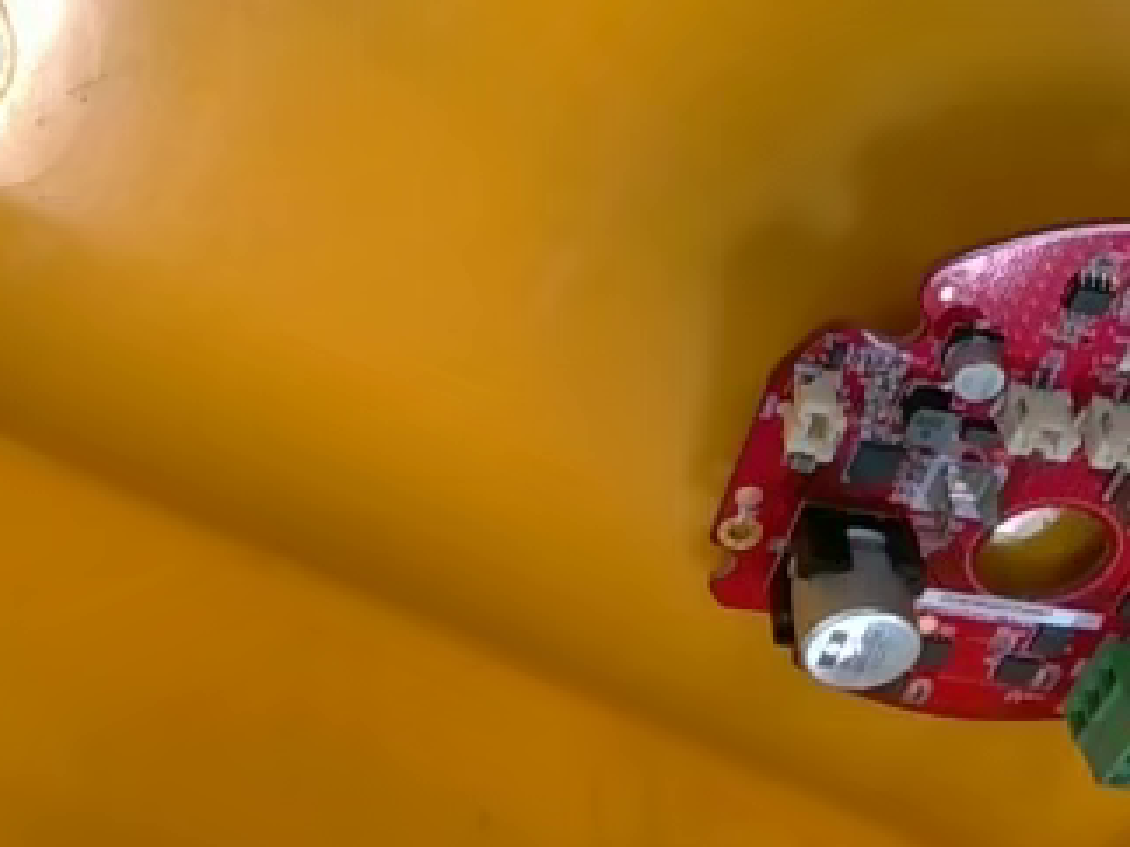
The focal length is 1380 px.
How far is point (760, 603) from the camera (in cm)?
19.4
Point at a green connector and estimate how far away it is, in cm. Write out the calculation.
Pixel: (1124, 705)
Edges: (1124, 642), (1124, 785)
Apparent span = 785 - 642 = 143 px
Real span ≈ 2.1 cm
Distance from the camera = focal length * real span / apparent span = 1380 * 2.1 / 143 = 20.3 cm
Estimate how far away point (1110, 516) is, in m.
0.18
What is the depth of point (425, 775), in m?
0.18
